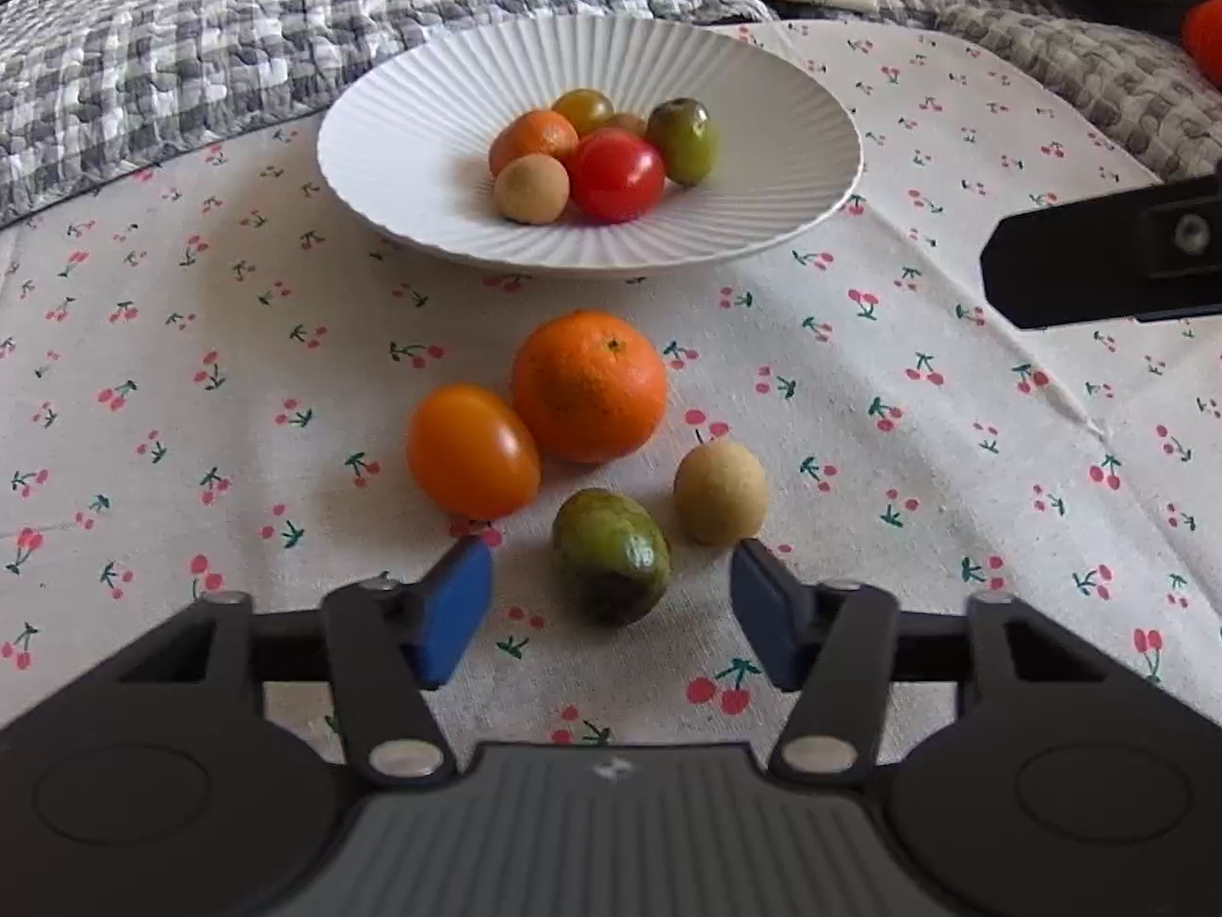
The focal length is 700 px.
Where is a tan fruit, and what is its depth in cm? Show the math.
Pixel: (721, 491)
Edge pixels: (672, 503), (768, 483)
Size in pixels = sqrt((768 - 672)^2 + (503 - 483)^2) = 98 px
Physical size: about 2.5 cm
Depth = focal length * physical size / size in pixels = 700 * 2.5 / 98 = 17.9 cm
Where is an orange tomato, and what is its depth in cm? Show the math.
Pixel: (473, 451)
Edge pixels: (419, 402), (524, 507)
Size in pixels = sqrt((524 - 419)^2 + (507 - 402)^2) = 148 px
Physical size: about 3.9 cm
Depth = focal length * physical size / size in pixels = 700 * 3.9 / 148 = 18.4 cm
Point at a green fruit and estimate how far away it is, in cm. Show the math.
Pixel: (612, 555)
Edge pixels: (570, 498), (649, 610)
Size in pixels = sqrt((649 - 570)^2 + (610 - 498)^2) = 137 px
Physical size: about 3.3 cm
Depth = focal length * physical size / size in pixels = 700 * 3.3 / 137 = 16.9 cm
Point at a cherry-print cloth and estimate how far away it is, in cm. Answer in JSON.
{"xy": [999, 508], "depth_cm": 18.7}
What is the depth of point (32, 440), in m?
0.19
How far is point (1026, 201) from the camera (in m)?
0.30
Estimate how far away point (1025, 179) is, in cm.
31.3
